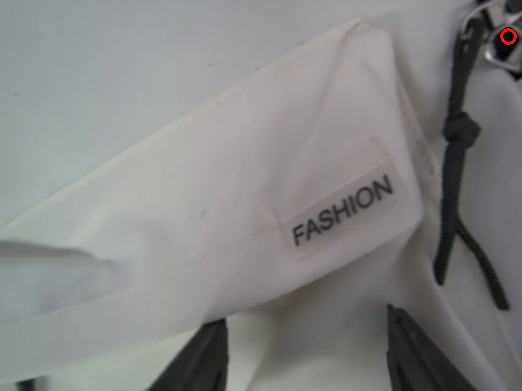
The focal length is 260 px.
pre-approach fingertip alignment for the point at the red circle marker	2.9 inches to the right, then 3.4 inches up.
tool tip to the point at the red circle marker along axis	1.4 inches.
